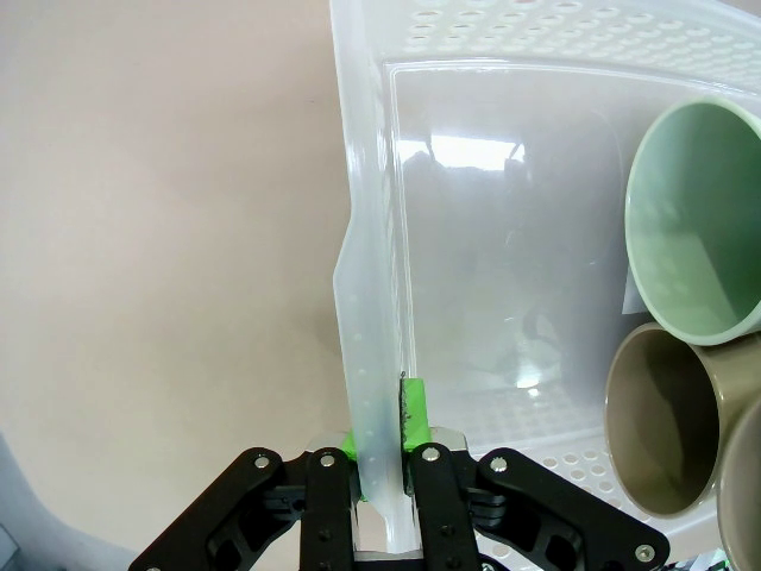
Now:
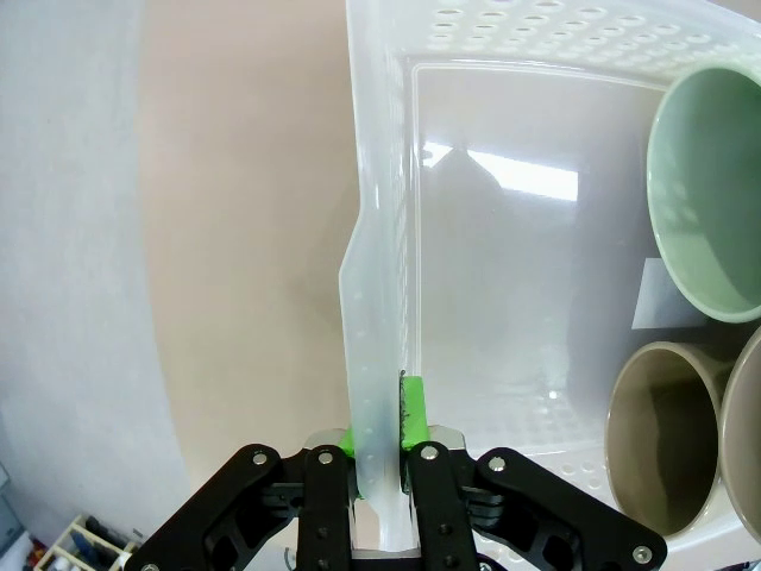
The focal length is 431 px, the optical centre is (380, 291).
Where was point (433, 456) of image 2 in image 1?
on the gripper
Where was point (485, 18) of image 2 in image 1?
moved
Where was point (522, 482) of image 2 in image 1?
on the gripper
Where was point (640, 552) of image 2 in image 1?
on the gripper
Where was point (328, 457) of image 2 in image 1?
on the gripper
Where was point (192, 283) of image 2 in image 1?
out of view
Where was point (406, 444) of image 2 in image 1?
on the gripper
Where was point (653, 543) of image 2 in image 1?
on the gripper
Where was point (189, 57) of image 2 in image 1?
out of view
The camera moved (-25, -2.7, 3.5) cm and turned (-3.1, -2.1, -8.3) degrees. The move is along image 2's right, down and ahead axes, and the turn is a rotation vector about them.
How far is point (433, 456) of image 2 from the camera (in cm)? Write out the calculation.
Same point in image 1: it moves with the camera, so can't triangulate
Estimated depth ~ 10.7 cm
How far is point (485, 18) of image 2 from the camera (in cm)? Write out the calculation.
Same point in image 1: it moved, so can't triangulate
Estimated depth ~ 12.9 cm
